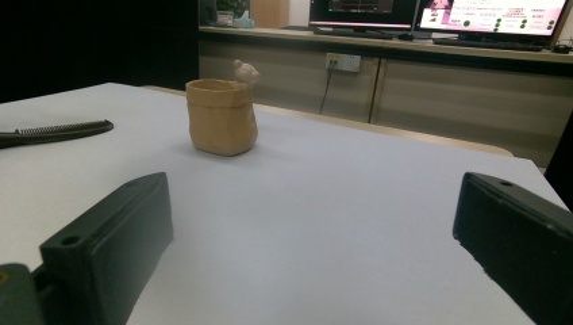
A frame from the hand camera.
Q1. camera to the comb distance pls
A1. Roughly 0.37 meters.

Q2. What's the camera depth reading for the cup?
A2. Roughly 0.34 meters.

Q3. How much is the width of the cup?
A3. Roughly 0.07 meters.

Q4. How far apart, point to point, are the comb at column 46, row 134 and the cup at column 223, row 132?
A4. Roughly 0.23 meters.

